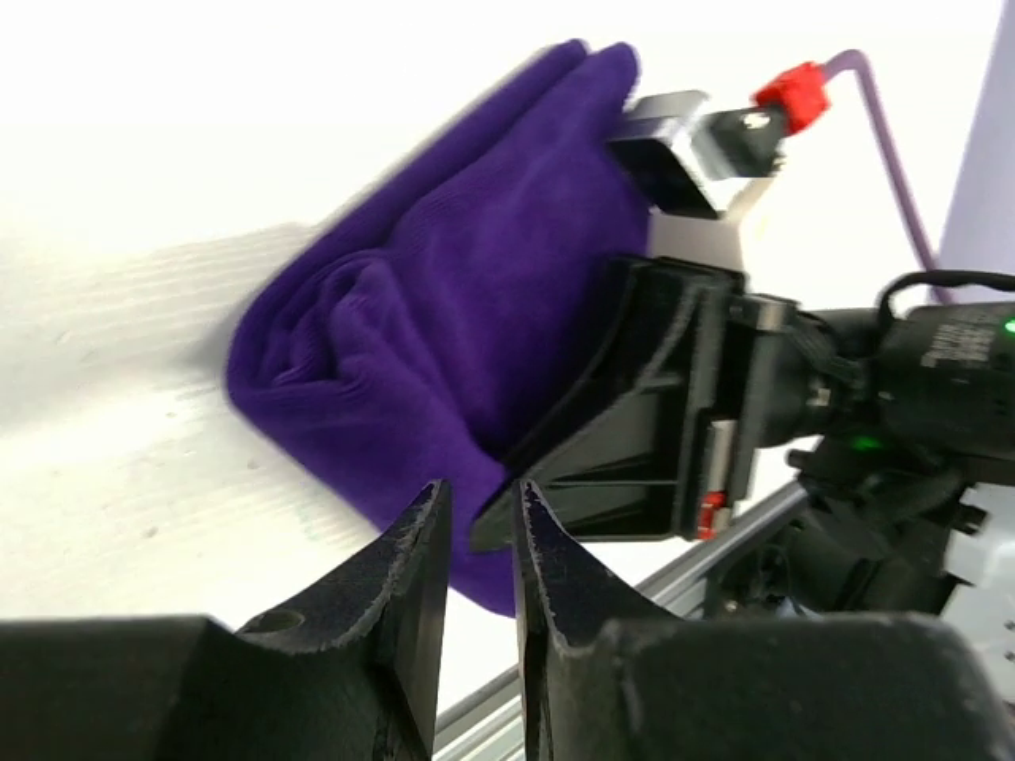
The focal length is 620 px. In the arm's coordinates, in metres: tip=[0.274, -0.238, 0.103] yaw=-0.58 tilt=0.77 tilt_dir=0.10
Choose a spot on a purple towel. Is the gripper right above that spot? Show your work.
Purple towel: at (409, 344)
Spot straight below the gripper: (388, 416)
Gap right in the picture ≈ 0.017 m
Gap up in the picture ≈ 0.015 m
Picture right, in the arm's axes = (cos(yaw), sin(yaw)) = (cos(-0.58), sin(-0.58)) = (0.836, -0.548)
Picture up, in the arm's axes = (-sin(yaw), cos(yaw)) = (0.548, 0.836)
Move = gap right * picture right + gap up * picture up = 0.017 * (0.836, -0.548) + 0.015 * (0.548, 0.836) = (0.022, 0.003) m
New position = tip + move = (0.274, -0.238) + (0.022, 0.003) = (0.296, -0.235) m
Length of the move = sqrt(0.022^2 + 0.003^2) = 0.022 m
Lined up (within 0.02 m)? 0.022 >= 0.02, so no
